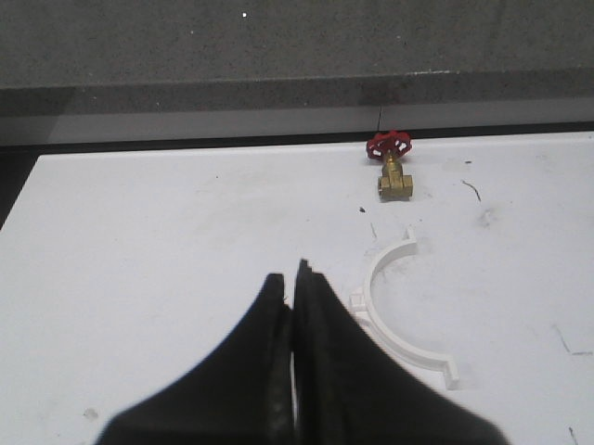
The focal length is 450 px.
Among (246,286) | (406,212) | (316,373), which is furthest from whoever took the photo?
(406,212)

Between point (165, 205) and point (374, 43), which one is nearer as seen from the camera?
point (165, 205)

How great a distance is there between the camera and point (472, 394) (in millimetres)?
359

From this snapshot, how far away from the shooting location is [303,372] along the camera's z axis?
0.096 metres

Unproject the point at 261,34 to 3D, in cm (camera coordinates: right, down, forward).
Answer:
(-4.5, -20.4, 55.8)

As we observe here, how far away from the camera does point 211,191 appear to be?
1.694 feet

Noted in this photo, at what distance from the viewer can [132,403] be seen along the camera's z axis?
0.361m

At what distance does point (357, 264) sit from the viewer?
1.460ft

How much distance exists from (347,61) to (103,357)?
0.387m

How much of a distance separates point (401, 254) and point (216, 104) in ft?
0.878

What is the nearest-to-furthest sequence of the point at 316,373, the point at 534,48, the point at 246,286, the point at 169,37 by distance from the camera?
the point at 316,373, the point at 246,286, the point at 534,48, the point at 169,37

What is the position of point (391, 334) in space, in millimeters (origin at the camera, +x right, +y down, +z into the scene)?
(80, 114, 393)

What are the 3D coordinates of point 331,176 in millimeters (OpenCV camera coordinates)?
(39, -29, 526)

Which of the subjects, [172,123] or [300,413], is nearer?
[300,413]

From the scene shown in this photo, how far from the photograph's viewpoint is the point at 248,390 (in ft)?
0.220

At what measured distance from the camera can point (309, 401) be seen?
0.083 meters

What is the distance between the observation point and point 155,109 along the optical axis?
530 mm

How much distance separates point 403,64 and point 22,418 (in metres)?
0.488

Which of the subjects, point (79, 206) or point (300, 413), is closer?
point (300, 413)

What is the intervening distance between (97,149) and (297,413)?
0.550 metres

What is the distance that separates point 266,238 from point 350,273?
0.307 feet

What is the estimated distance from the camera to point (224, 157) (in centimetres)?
55.5

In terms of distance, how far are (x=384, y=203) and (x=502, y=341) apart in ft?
0.582
